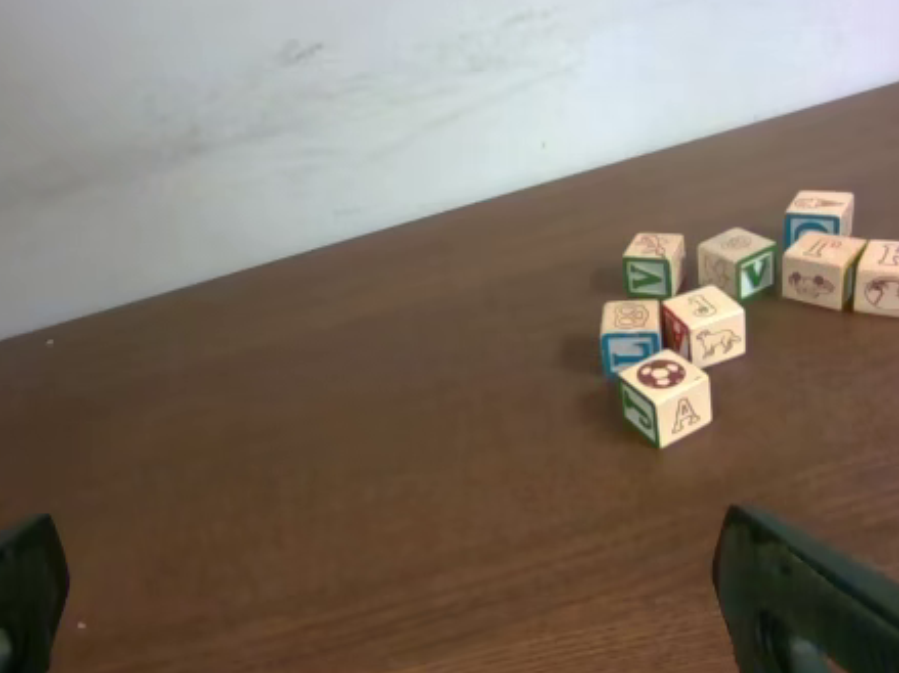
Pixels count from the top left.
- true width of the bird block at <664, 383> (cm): 4.3
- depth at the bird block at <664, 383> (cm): 30.9
